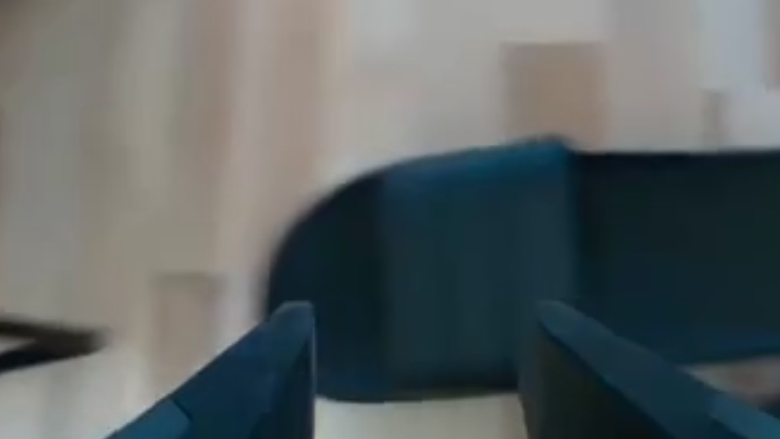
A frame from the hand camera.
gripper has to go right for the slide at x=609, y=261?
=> Yes
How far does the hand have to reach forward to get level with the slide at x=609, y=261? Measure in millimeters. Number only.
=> 192
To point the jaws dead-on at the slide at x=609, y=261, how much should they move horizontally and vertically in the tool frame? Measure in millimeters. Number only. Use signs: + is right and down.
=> (95, 75)
